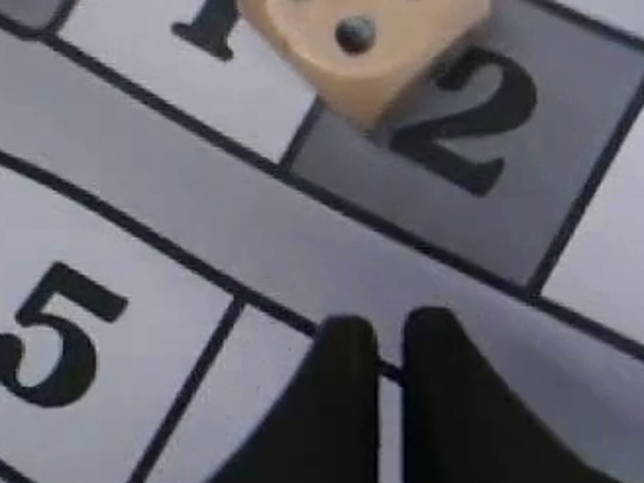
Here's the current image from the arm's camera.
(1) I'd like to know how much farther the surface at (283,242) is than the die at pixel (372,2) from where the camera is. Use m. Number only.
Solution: 0.028
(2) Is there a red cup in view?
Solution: No
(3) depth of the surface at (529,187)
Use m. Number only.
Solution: 0.157
